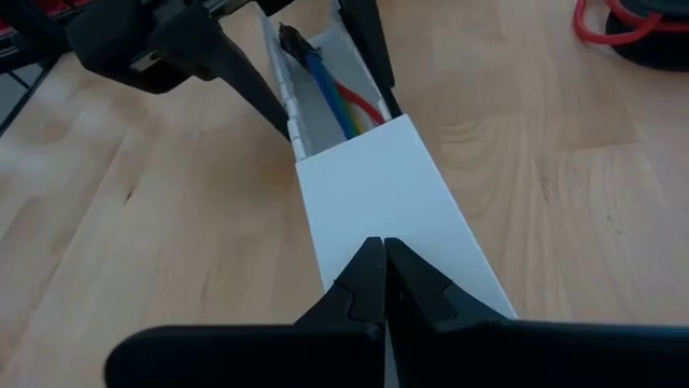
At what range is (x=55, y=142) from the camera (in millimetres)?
280

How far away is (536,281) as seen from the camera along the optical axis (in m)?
0.135

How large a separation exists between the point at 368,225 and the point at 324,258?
0.017 meters

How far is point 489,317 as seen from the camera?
0.200 feet

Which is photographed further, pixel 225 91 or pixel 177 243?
pixel 225 91

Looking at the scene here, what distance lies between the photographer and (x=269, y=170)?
0.204 meters

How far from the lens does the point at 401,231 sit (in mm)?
108

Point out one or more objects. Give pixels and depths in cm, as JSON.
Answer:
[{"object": "flat white cover", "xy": [393, 205], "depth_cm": 11.4}]

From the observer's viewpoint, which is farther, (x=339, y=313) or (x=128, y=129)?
(x=128, y=129)

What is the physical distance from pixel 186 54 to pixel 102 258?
0.457 ft

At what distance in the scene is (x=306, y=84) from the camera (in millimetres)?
177

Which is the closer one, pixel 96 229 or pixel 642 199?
pixel 642 199

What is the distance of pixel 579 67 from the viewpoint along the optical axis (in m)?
0.172

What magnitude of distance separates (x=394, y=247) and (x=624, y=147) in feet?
0.399

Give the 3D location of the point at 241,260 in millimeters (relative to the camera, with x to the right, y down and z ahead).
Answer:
(-53, 34, 182)

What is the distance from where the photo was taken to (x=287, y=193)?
0.193 metres

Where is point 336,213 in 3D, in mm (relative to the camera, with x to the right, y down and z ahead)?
(-3, 6, 118)

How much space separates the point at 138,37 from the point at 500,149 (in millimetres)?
171
